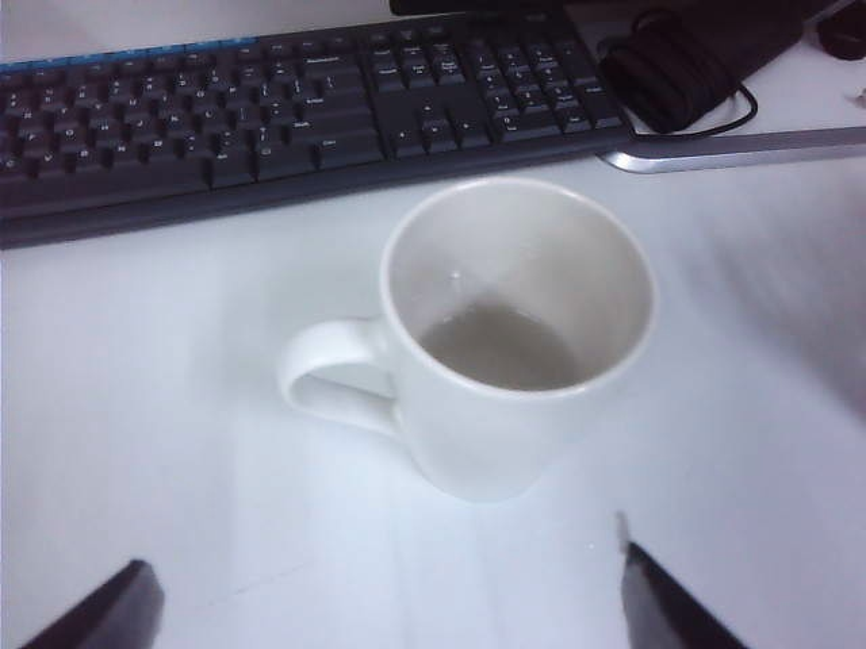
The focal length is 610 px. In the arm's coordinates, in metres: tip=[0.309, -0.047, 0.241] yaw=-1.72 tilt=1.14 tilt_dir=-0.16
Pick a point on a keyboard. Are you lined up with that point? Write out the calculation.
Keyboard: at (272, 110)
Where the gripper would land, going straight down: below the picture
Error right in the picture ≈ -0.092 m
Error up in the picture ≈ 0.291 m
Picture right, in the arm's axes = (cos(yaw), sin(yaw)) = (cos(-1.72), sin(-1.72)) = (-0.149, -0.989)
Picture up, in the arm's axes = (-sin(yaw), cos(yaw)) = (0.989, -0.149)
Move = error right × picture right + error up × picture up = -0.092 × (-0.149, -0.989) + 0.291 × (0.989, -0.149) = (0.302, 0.048) m
Goal = tip + move = (0.309, -0.047) + (0.302, 0.048) = (0.611, 0.001) m
Length of the move = √(0.302² + 0.048²) = 0.306 m
Lined up (within 0.02 m)? 0.306 ≥ 0.02, so no
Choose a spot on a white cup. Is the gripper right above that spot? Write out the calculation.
White cup: at (517, 340)
Where the gripper would land, going straight down: below the picture
Error right in the picture ≈ 0.044 m
Error up in the picture ≈ 0.130 m
Picture right, in the arm's axes = (cos(yaw), sin(yaw)) = (cos(-1.72), sin(-1.72)) = (-0.149, -0.989)
Picture up, in the arm's axes = (-sin(yaw), cos(yaw)) = (0.989, -0.149)
Move = error right × picture right + error up × picture up = 0.044 × (-0.149, -0.989) + 0.130 × (0.989, -0.149) = (0.122, -0.063) m
Goal = tip + move = (0.309, -0.047) + (0.122, -0.063) = (0.431, -0.110) m
Length of the move = √(0.122² + (-0.063)²) = 0.137 m
Lined up (within 0.02 m)? 0.137 ≥ 0.02, so no
